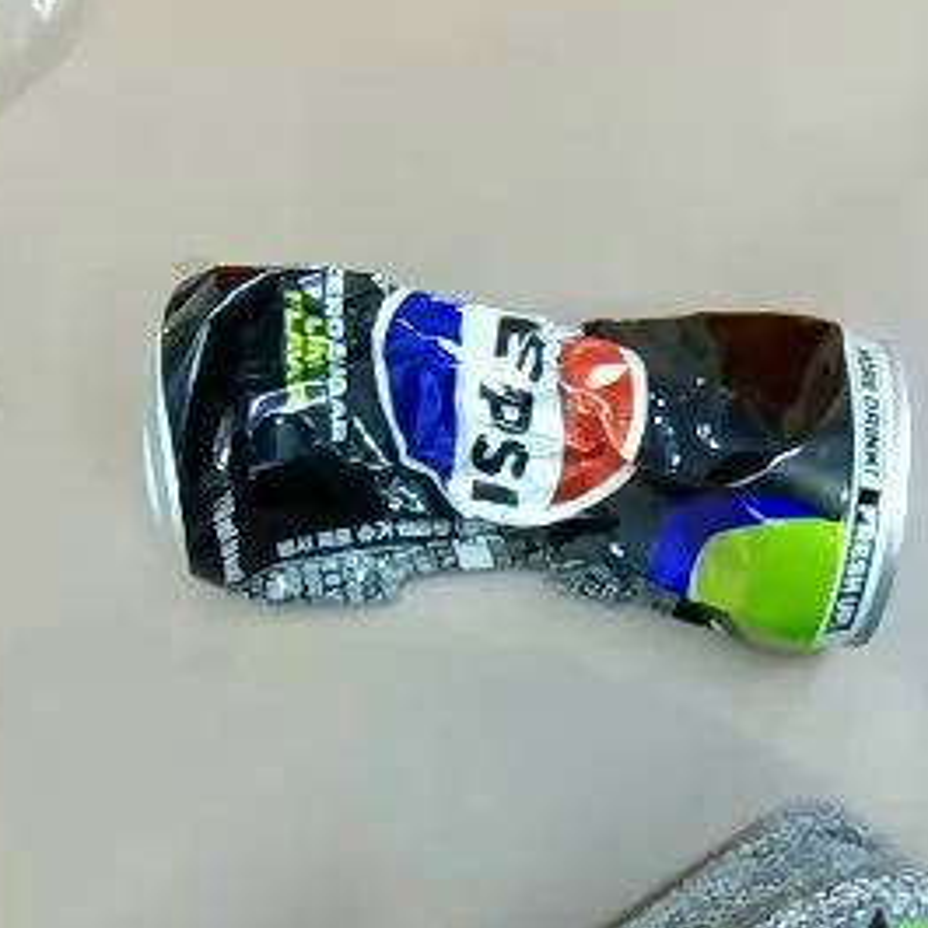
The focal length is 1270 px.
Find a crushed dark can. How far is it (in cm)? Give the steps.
Position in the image: (358, 432)
Edges: (148, 420), (905, 488)
Span in the image = sqrt((905 - 148)**2 + (488 - 420)**2) = 760 px
Actual span ~ 12.4 cm
Distance from the camera = focal length * actual span / span in the image = 1270 * 12.4 / 760 = 20.7 cm
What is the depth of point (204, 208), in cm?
27.2
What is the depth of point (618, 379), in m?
0.19
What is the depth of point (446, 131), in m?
0.26
